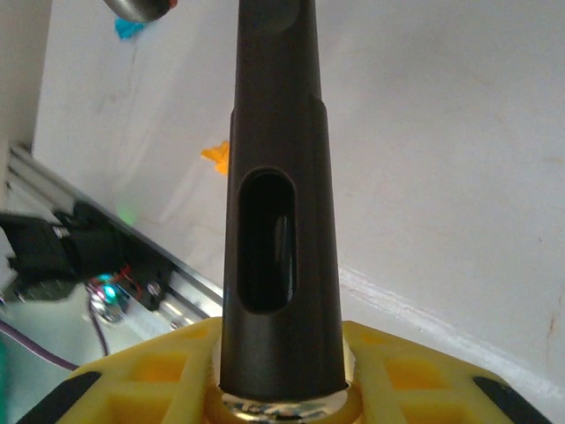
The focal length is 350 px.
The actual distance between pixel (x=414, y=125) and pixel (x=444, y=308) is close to 5.5 in.
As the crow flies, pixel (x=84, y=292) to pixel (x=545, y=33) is 22.8 in.
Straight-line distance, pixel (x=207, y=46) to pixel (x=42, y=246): 10.7 in.
